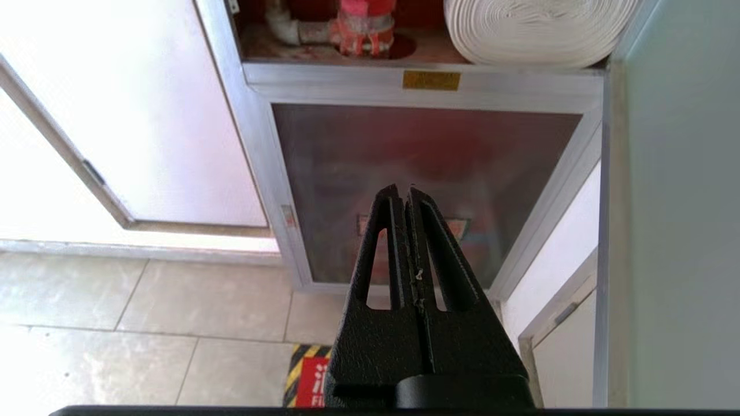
(1) Which one is closer to the lens, the spot at (x=254, y=352) or the spot at (x=344, y=260), in this image?
Solution: The spot at (x=344, y=260) is the nearer one.
(2) Of the spot at (x=719, y=99) and the spot at (x=237, y=26), which is a longer way from the camera?
Solution: It would be the spot at (x=237, y=26).
(3) How far does the spot at (x=581, y=356) lie from the point of view of this shot?
Solution: 83.0 cm.
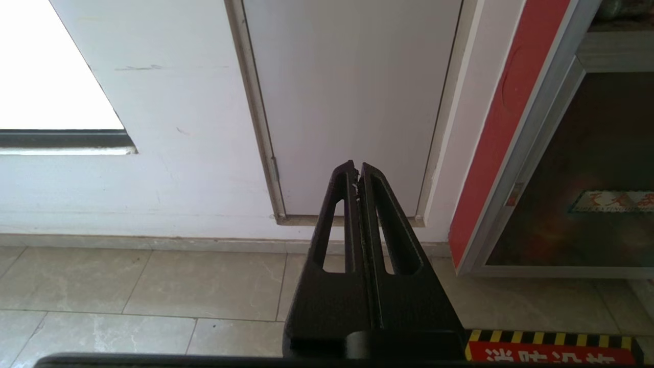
(4) Which one is closer to the lens, the spot at (x=596, y=126) or the spot at (x=423, y=150), in this image?
Solution: The spot at (x=596, y=126) is the nearer one.
(5) Of the spot at (x=395, y=64) and the spot at (x=119, y=348), which is a longer way from the camera?
Solution: It would be the spot at (x=119, y=348).
(6) How far does the spot at (x=227, y=127) lie from the point of view of this shot?
Solution: 98.9 cm.
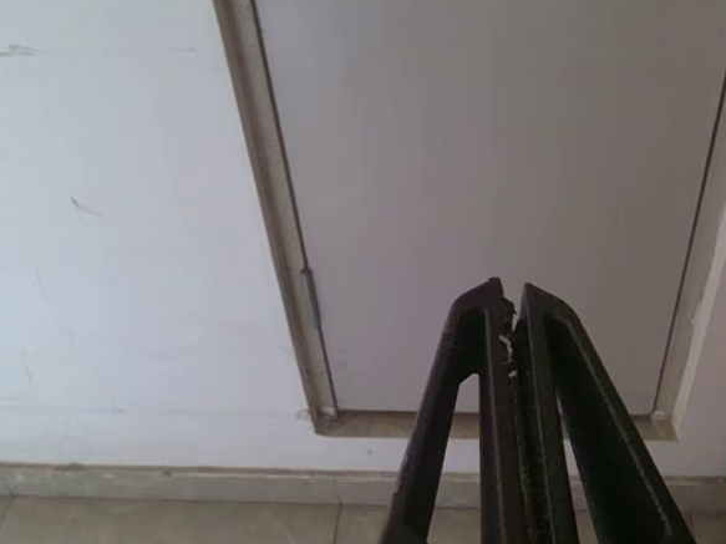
(7) Which one is closer to the lens, the spot at (x=70, y=123) or the spot at (x=696, y=29), in this image?
Solution: The spot at (x=696, y=29) is the nearer one.
(8) Of the spot at (x=14, y=306) and the spot at (x=492, y=113), which is a longer way from the camera?
Solution: It would be the spot at (x=14, y=306).
(9) How far does the spot at (x=437, y=253) lie from the point of view of this shot?
Solution: 106.8 cm.
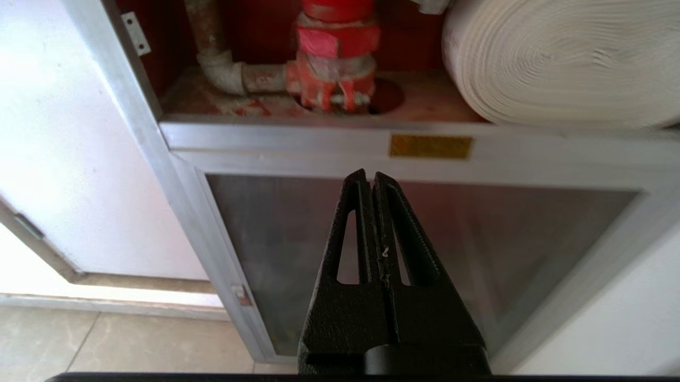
(10) Which one is closer to the lens, the spot at (x=130, y=313) or the spot at (x=596, y=167), in this image?
Solution: The spot at (x=596, y=167) is the nearer one.
(11) Of the spot at (x=528, y=293) and the spot at (x=522, y=143), which is a longer way from the camera?
Solution: It would be the spot at (x=528, y=293).
(12) How far does the spot at (x=400, y=149) lie from the point of view of this shot?
Solution: 40.1 cm.
